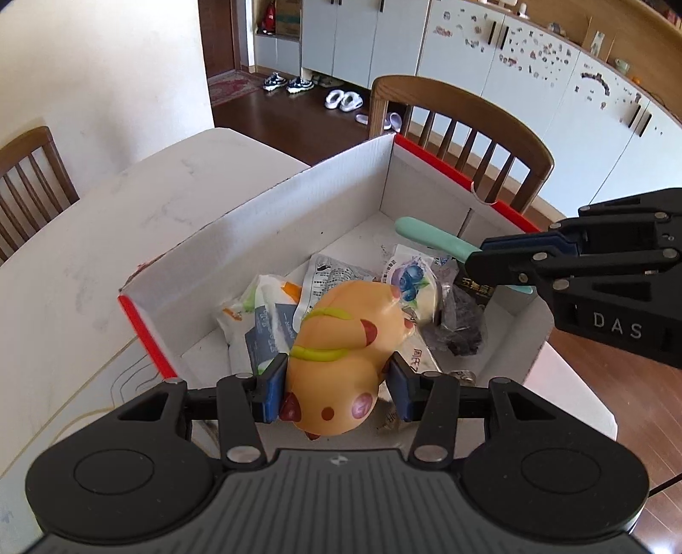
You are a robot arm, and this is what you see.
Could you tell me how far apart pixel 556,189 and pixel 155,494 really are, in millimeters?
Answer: 1943 millimeters
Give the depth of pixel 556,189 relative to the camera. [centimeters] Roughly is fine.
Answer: 142 centimeters
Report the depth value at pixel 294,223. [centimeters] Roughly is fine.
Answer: 27 centimeters
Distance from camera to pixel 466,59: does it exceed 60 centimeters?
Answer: Yes
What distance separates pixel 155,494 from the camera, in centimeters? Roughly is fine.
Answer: 4 centimeters
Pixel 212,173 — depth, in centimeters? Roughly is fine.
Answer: 40 centimeters
